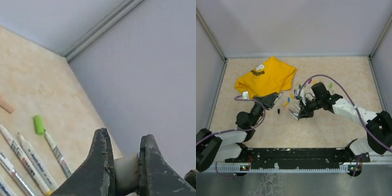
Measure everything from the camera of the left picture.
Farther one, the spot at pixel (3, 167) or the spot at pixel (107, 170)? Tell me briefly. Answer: the spot at pixel (3, 167)
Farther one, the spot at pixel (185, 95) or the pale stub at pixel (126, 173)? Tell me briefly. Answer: the spot at pixel (185, 95)
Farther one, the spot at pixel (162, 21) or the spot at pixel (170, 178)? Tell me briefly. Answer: the spot at pixel (162, 21)
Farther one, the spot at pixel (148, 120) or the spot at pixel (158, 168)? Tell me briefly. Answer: the spot at pixel (148, 120)
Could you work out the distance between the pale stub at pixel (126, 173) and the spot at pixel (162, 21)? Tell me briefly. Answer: About 85.5cm apart.
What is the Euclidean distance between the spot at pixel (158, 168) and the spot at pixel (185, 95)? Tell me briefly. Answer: ~77.3cm
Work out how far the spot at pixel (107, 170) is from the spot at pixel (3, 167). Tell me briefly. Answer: About 37.7cm, straight-line.
